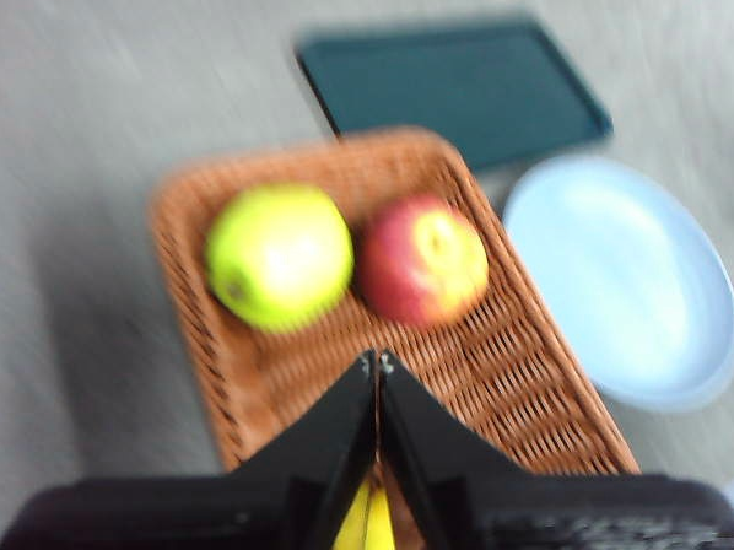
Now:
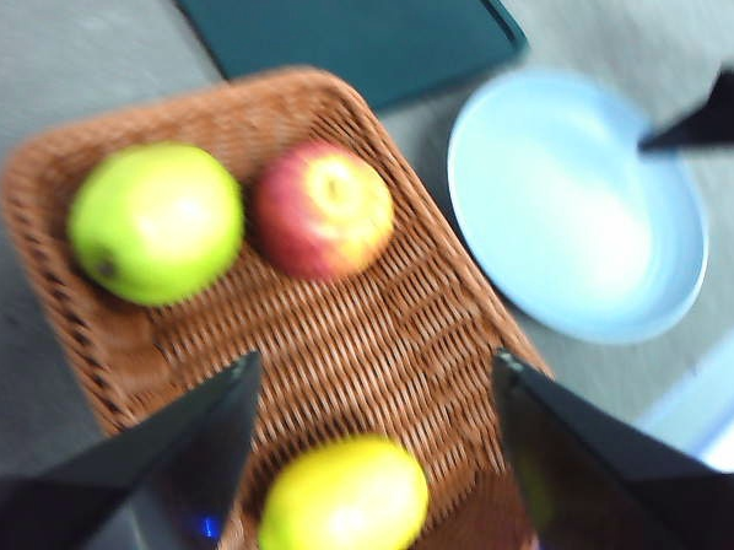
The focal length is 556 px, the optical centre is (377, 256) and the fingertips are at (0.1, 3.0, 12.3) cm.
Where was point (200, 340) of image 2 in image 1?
[297, 369]
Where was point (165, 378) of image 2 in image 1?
[266, 401]
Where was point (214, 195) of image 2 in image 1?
[331, 236]
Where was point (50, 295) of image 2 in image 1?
[187, 308]
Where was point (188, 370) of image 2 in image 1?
[284, 396]
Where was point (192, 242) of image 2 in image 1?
[310, 276]
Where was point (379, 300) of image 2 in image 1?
[460, 352]
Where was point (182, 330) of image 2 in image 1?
[282, 359]
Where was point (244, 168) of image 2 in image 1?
[353, 216]
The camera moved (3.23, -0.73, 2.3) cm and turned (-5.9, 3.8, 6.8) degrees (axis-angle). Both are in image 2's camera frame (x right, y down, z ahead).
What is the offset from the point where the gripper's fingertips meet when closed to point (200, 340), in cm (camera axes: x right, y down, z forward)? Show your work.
Same point in image 1: (297, 369)
Lens distortion: small
With the camera's turn undone = (297, 369) rotated by (5.9, -3.8, -6.8) degrees = (271, 322)
Shift in x = 271 − 200 = 71 px
Pixels from centre = 271 − 377 = -106 px
Depth = (focal length × move right − pixels from centre × move ahead) / shift = (556 × 3.23 − (-106) × 2.3) / 71 = (1795.88 − (-243.8)) / 71 = 2039.68 / 71 = 28.7 cm
Right of the camera = (x − centre x) × depth / focal length = (200 − 377) × 28.7 / 556 = -9.1 cm
Down from the camera = (y − centre y) × depth / focal length = (340 − 256) × 28.7 / 556 = 4.3 cm
Offset = (right, down, depth) − fingertips = (-9.1, 4.3, 28.7) − (0.1, 3.0, 12.3) = (-9.2, 1.3, 16.4) cm
Between the fingers? no
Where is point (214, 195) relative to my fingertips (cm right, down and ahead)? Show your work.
Same point in image 1: (331, 236)
Lens distortion: small
With the camera's turn undone = (331, 236) rotated by (5.9, -3.8, -6.8) degrees = (288, 186)
Shift in x = 288 − 214 = 74 px
Pixels from centre = 288 − 377 = -89 px
Depth = (focal length × move right − pixels from centre × move ahead) / shift = (556 × 3.23 − (-89) × 2.3) / 74 = (1795.88 − (-204.7)) / 74 = 2000.58 / 74 = 27.0 cm
Right of the camera = (x − centre x) × depth / focal length = (214 − 377) × 27.0 / 556 = -7.9 cm
Down from the camera = (y − centre y) × depth / focal length = (195 − 256) × 27.0 / 556 = -3.0 cm
Offset = (right, down, depth) − fingertips = (-7.9, -3.0, 27.0) − (0.1, 3.0, 12.3) = (-8.0, -6.0, 14.7) cm
Between the fingers? no
